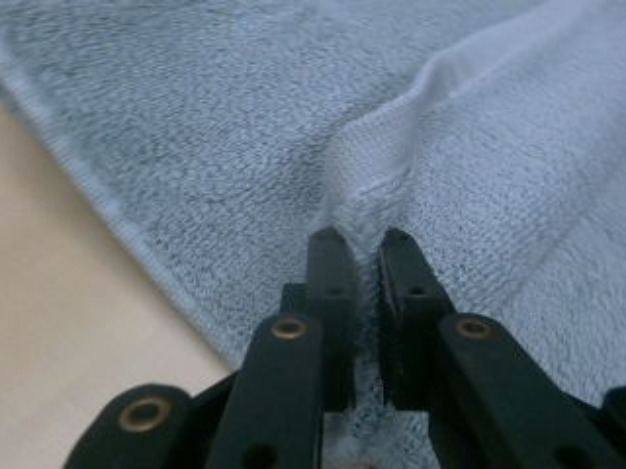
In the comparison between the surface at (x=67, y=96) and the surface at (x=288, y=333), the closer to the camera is the surface at (x=288, y=333).
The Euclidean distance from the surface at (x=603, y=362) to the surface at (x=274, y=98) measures 12.9 centimetres.
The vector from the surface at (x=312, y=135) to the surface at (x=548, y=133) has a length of 10.1 centimetres.
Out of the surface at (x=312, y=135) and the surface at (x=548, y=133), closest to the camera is the surface at (x=312, y=135).
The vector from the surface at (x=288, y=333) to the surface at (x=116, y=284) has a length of 7.9 centimetres.
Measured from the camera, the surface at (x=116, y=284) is 12.7 centimetres away.
